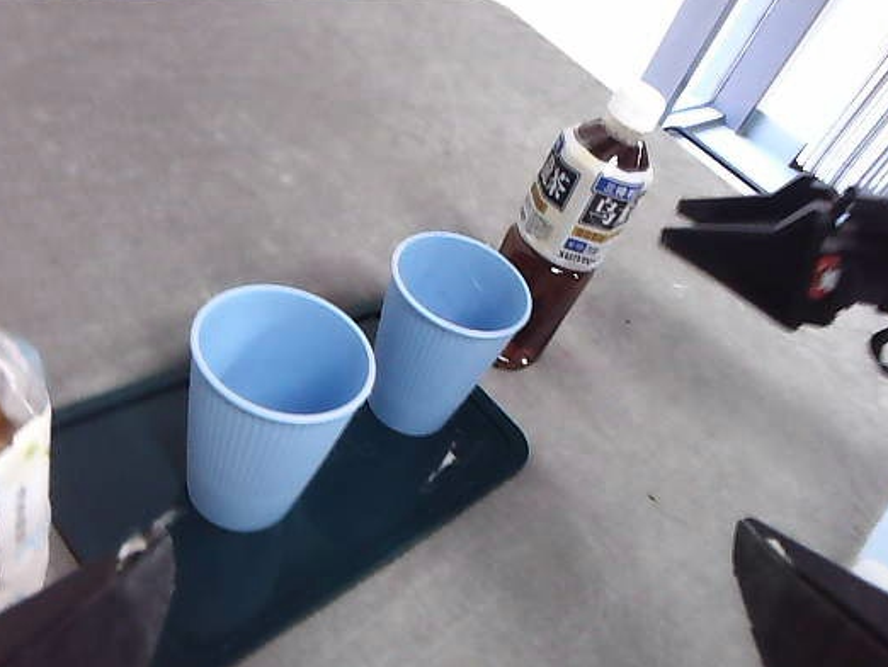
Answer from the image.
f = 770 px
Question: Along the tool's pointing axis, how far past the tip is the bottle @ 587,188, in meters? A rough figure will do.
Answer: 0.36 m

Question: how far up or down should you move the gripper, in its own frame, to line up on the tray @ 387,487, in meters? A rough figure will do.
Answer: 0.16 m down

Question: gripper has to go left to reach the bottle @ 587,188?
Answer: Nope

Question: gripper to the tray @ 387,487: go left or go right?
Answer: Left

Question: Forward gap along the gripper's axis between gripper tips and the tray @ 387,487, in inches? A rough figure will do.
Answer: 12 in

